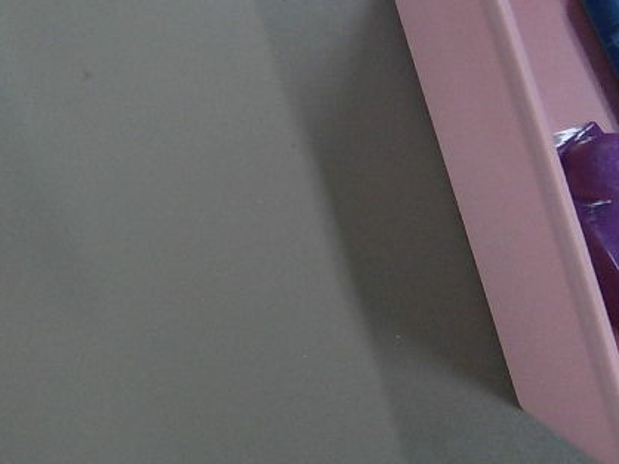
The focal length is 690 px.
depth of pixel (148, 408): 295 mm
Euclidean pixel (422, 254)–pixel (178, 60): 141 mm
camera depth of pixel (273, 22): 313 mm
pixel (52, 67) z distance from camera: 296 mm
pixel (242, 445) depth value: 300 mm
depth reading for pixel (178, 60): 305 mm
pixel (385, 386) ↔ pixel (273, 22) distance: 172 mm
